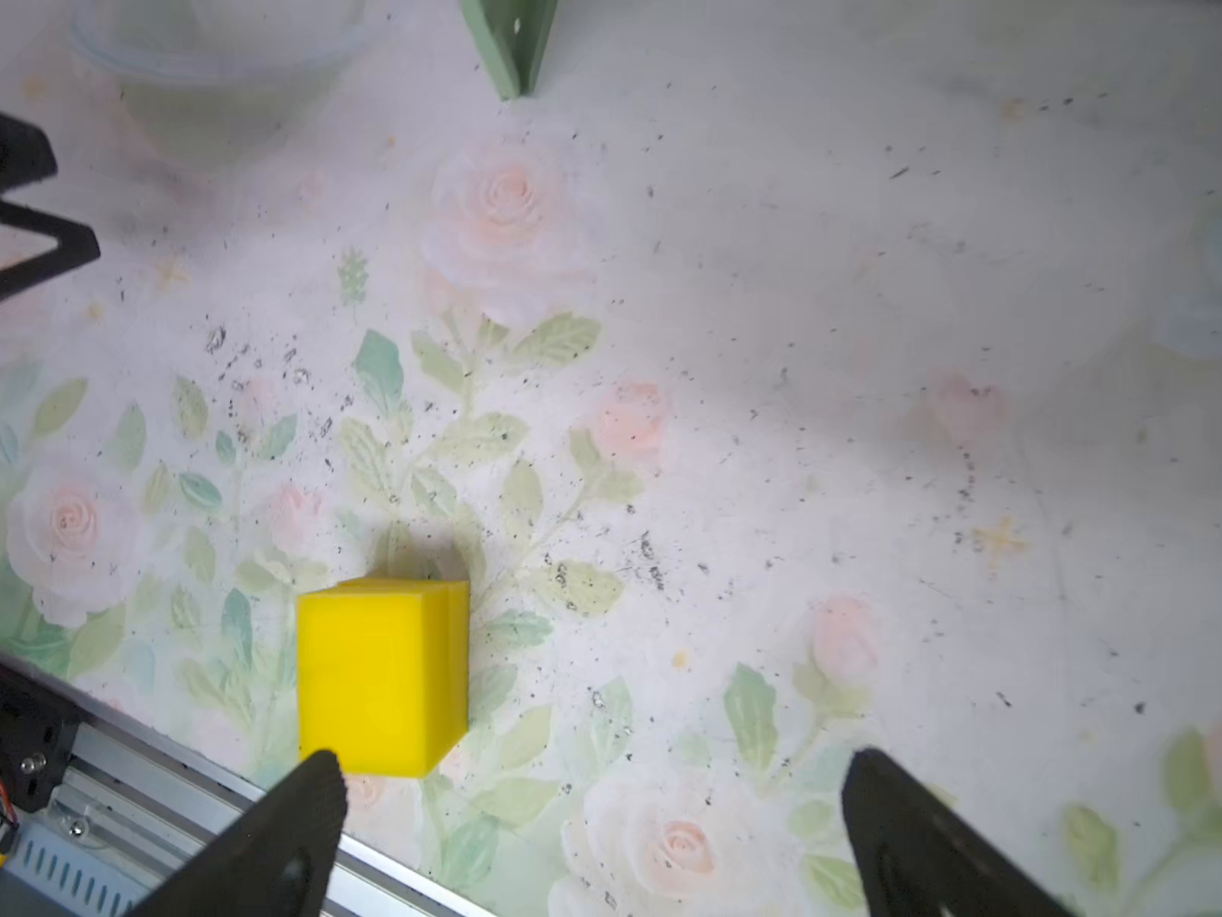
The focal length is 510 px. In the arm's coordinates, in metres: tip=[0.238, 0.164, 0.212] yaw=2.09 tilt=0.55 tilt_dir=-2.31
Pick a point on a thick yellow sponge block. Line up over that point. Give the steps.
Thick yellow sponge block: at (385, 674)
Going straight down, the gripper lands at: (655, 599)
Error right in the image ≈ -0.130 m
Error up in the image ≈ -0.028 m
Image right, in the arm's axes = (cos(yaw), sin(yaw)) = (cos(2.09), sin(2.09)) = (-0.496, 0.868)
Image up, in the arm's axes = (-sin(yaw), cos(yaw)) = (-0.868, -0.496)
Move = error right · image right + error up · image up = -0.130 · (-0.496, 0.868) + (-0.028) · (-0.868, -0.496) = (0.089, -0.099) m
Goal = tip + move = (0.238, 0.164) + (0.089, -0.099) = (0.327, 0.065) m
Distance to move = √(0.089² + (-0.099)²) = 0.133 m
Lined up already (within 0.02 m)? 0.133 ≥ 0.02, so no
